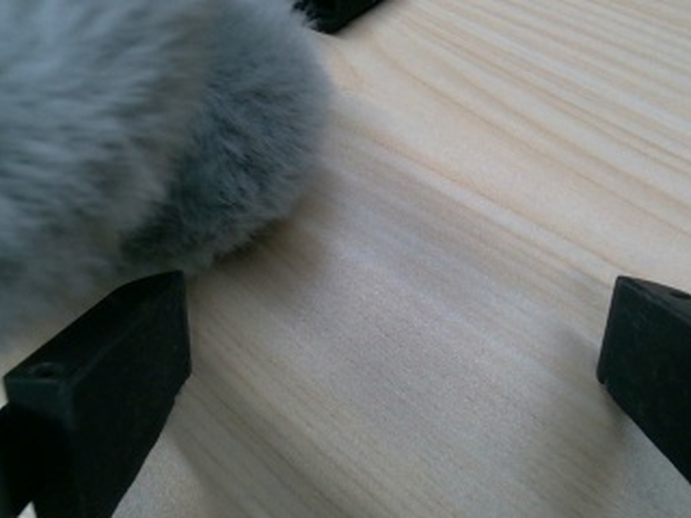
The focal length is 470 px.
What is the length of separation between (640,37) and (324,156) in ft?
0.372

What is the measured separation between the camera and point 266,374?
101 mm

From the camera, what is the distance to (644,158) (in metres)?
0.129

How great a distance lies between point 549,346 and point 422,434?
0.035m

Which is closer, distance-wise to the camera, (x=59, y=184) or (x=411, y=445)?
(x=59, y=184)

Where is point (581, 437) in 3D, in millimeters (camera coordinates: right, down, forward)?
(49, 37, 96)

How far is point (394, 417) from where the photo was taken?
0.097 meters

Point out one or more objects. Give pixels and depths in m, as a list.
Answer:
- mitten (52,141): 0.063 m

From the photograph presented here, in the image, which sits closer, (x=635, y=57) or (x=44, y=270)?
(x=44, y=270)

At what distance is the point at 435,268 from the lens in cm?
11.3

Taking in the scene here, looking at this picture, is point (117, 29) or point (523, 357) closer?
point (117, 29)

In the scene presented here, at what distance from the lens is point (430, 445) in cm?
9.5

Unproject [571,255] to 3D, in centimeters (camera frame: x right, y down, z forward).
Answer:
(5.6, -0.1, 11.5)

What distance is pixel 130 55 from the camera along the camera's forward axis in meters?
0.066

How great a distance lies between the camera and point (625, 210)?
0.398ft

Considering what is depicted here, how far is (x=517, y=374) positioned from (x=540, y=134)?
0.070 meters

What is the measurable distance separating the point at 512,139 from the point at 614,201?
0.032 metres

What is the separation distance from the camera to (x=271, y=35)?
0.092 m
